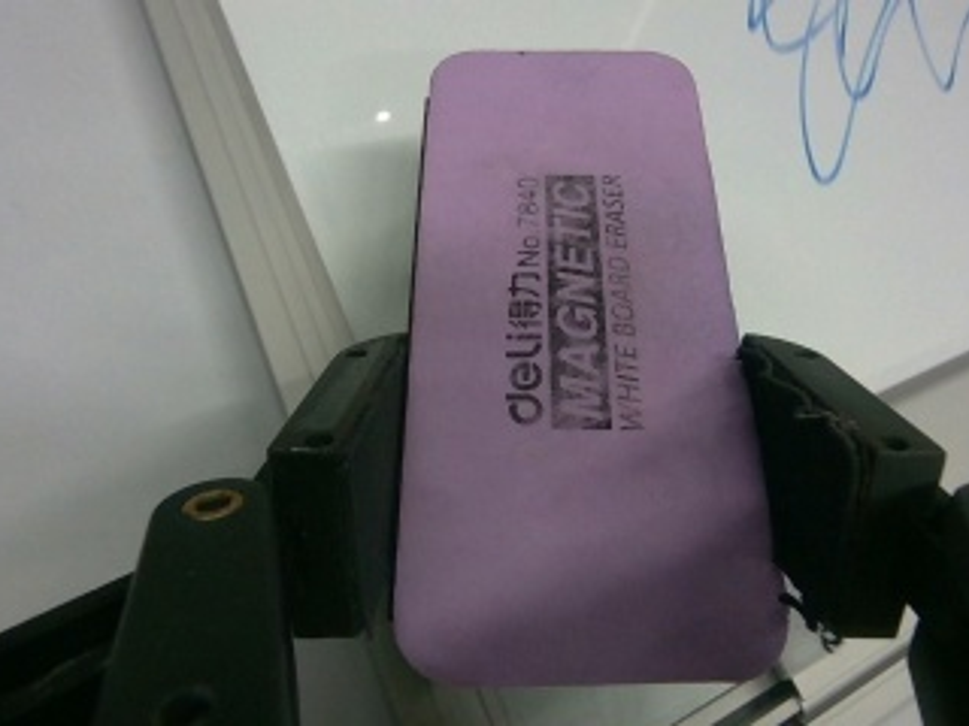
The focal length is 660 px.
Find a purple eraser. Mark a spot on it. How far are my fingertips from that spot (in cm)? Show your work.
Where the fingertips would meet: pixel (567, 407), depth ≈ 11.4 cm
Purple eraser: pixel (588, 576), depth ≈ 8.4 cm
Forward = object depth - fingertip depth = 8.4 - 11.4 = -3.0 cm
Right of the fingertips ≈ 0.0 cm
Down from the fingertips ≈ 2.0 cm
Straight-line distance = √(forward² + right² + down²) = √((-3.0)² + 0.0² + 2.0²) = 3.6 cm
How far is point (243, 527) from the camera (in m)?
0.065
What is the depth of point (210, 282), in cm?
14.2
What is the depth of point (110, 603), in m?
0.066
